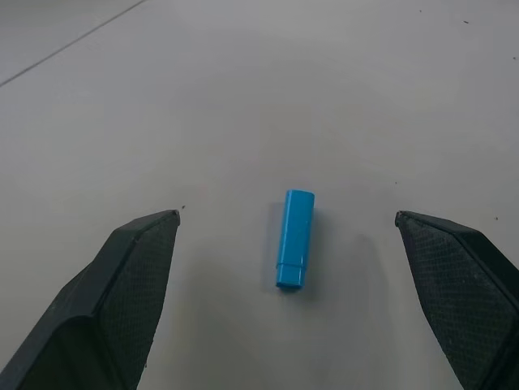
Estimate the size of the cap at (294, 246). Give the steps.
True span ≈ 3.4 cm
Endpoints: (290, 288), (300, 190)
Span in the image = √((300 − 290)² + (288 − 190)²) = 99 px
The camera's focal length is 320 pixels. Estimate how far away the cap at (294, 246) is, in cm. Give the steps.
Depth = focal length × true span ÷ span in the image = 320 × 3.4 ÷ 99 = 11.0 cm
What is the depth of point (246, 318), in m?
0.10
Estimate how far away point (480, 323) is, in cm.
6.4
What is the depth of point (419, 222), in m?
0.09
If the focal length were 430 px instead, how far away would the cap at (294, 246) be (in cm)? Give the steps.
Depth = focal length × true span ÷ span in the image = 430 × 3.4 ÷ 99 = 14.8 cm
